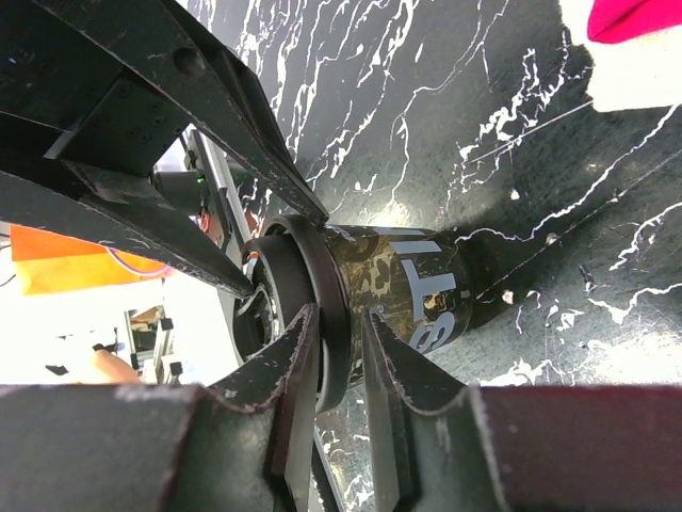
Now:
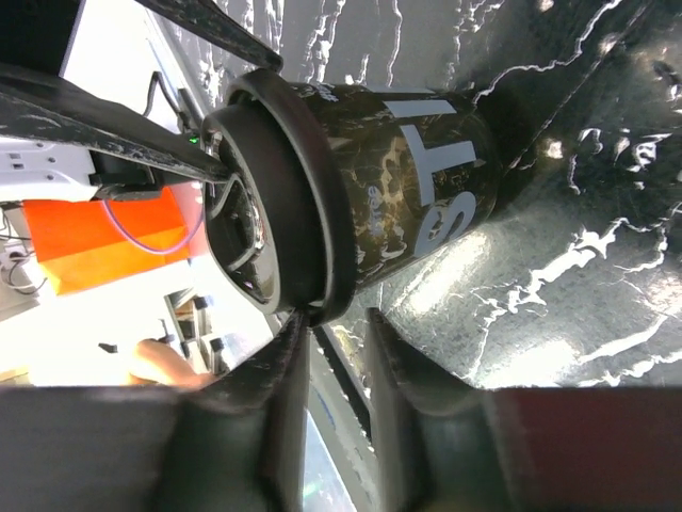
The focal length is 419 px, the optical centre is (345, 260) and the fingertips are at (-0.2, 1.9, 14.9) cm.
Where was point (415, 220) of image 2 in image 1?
[407, 331]
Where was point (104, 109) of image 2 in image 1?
[182, 230]
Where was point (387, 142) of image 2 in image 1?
[390, 271]
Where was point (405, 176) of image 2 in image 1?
[402, 298]
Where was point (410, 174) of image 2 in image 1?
[407, 296]
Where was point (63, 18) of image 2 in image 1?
[162, 142]
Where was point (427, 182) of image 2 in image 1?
[419, 303]
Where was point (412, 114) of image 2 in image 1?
[410, 251]
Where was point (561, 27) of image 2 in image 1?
[522, 215]
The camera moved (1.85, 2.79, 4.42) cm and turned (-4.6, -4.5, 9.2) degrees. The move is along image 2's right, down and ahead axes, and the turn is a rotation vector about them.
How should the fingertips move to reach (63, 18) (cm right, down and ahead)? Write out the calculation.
Same point in image 1: (162, 142)
Lens distortion: small
Corrected for the turn = (162, 142) rotated by (4.6, 4.5, -9.2) degrees = (177, 138)
Parallax in y = 138 - 18 = 120 px
Pixels from centre = 138 - 260 = -122 px
Depth = (focal length * move down - pixels from centre * move ahead) / parallax = (419 * 2.79 - (-122) * 4.42) / 120 = (1169.01 - (-539.24)) / 120 = 1708.25 / 120 = 14.2 cm
Right of the camera ≈ -9.7 cm
Down from the camera ≈ -8.3 cm
Offset = (right, down, depth) - fingertips = (-9.7, -8.3, 14.2) - (-0.2, 1.9, 14.9) = (-9.5, -10.2, -0.7) cm
Between the fingers? no
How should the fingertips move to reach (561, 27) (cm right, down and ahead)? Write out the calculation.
Same point in image 1: (522, 215)
Lens distortion: small
Corrected for the turn = (522, 215) rotated by (4.6, 4.5, -9.2) degrees = (552, 146)
Parallax in y = 146 - 27 = 119 px
Pixels from centre = 146 - 260 = -114 px
Depth = (focal length * move down - pixels from centre * move ahead) / parallax = (419 * 2.79 - (-114) * 4.42) / 119 = (1169.01 - (-503.88)) / 119 = 1672.89 / 119 = 14.1 cm
Right of the camera = (x - centre x) * depth / focal length = (561 - 345) * 14.1 / 419 = 7.3 cm
Down from the camera = (y - centre y) * depth / focal length = (27 - 260) * 14.1 / 419 = -7.8 cm
Offset = (right, down, depth) - fingertips = (7.3, -7.8, 14.1) - (-0.2, 1.9, 14.9) = (7.5, -9.7, -0.8) cm
Between the fingers? no
